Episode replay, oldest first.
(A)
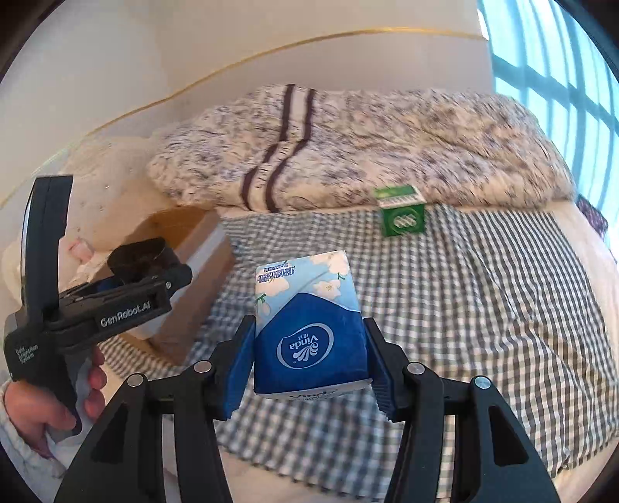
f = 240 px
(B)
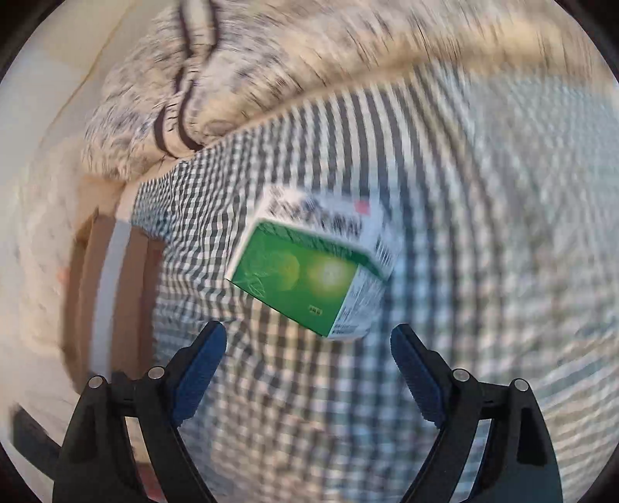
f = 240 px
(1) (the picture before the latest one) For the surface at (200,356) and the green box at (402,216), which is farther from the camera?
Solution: the green box at (402,216)
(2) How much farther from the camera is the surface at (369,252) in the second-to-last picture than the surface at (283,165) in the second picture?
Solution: 17.1 cm
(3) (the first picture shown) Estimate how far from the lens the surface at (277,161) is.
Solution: roughly 74.0 cm
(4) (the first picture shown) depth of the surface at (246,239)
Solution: roughly 57.6 cm
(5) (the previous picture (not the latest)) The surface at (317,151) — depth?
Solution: roughly 73.0 cm
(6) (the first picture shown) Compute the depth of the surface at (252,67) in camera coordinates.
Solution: roughly 100.7 cm
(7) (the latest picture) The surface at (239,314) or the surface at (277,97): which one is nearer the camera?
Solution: the surface at (239,314)
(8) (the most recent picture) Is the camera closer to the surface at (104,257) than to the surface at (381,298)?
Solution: no
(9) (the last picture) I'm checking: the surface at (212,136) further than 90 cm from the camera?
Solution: no
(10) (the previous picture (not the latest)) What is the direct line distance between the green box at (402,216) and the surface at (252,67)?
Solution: roughly 127.2 cm
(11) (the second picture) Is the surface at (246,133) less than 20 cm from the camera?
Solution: no
